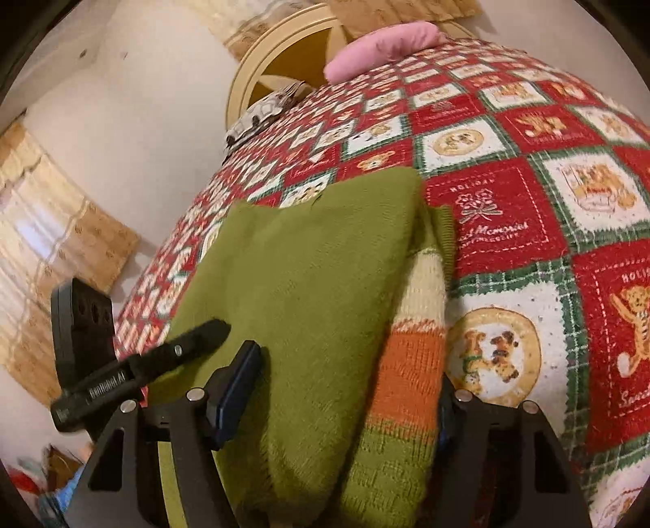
- pixel (489, 180)/pixel (476, 146) closer to camera: pixel (489, 180)
- measured depth of pixel (456, 192) (mm): 147
- pixel (419, 152) z distance from camera (mm): 201
- pixel (172, 228) z distance from camera (mm): 1731
- depth at pixel (262, 457) (mm): 81
- pixel (411, 397) depth from viewpoint (mm): 75
